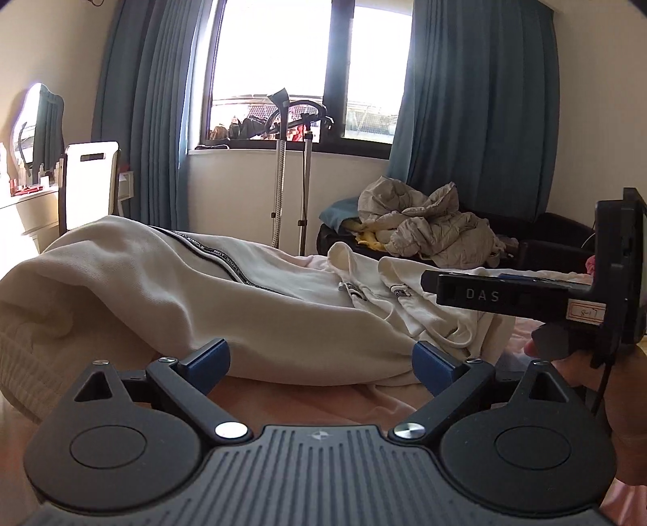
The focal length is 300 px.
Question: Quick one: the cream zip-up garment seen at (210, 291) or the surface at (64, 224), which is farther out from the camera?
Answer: the surface at (64, 224)

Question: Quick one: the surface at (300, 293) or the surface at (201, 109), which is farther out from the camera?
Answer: the surface at (201, 109)

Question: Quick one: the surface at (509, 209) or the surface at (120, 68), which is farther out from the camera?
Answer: the surface at (509, 209)

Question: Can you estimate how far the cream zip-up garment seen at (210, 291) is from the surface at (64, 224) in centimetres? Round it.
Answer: roughly 108 centimeters

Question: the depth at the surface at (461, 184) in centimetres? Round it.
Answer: roughly 162 centimeters

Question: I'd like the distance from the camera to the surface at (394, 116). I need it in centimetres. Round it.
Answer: roughly 165 centimeters

